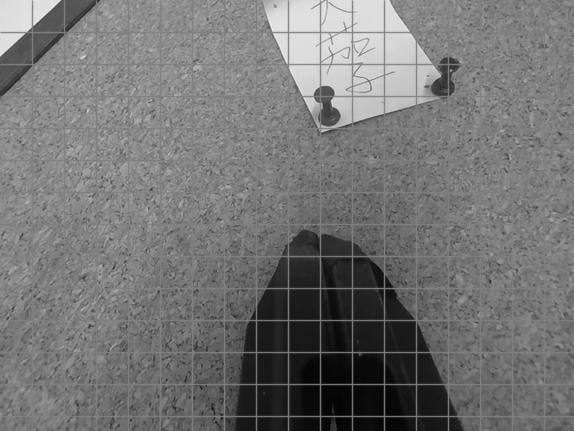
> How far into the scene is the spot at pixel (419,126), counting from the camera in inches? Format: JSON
{"answer_in": 4.8}
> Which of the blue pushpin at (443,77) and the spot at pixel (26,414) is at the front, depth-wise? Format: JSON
{"answer": "spot at pixel (26,414)"}
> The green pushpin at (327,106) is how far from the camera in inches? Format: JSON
{"answer_in": 4.7}
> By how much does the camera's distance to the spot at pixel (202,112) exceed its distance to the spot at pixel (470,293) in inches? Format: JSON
{"answer_in": 1.6}
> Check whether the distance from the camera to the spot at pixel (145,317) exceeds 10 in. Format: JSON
{"answer": false}
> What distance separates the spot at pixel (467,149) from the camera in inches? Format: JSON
{"answer_in": 4.5}
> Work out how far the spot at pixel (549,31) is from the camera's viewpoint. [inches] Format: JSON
{"answer_in": 5.2}
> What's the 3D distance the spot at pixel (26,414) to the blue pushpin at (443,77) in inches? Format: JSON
{"answer_in": 6.4}
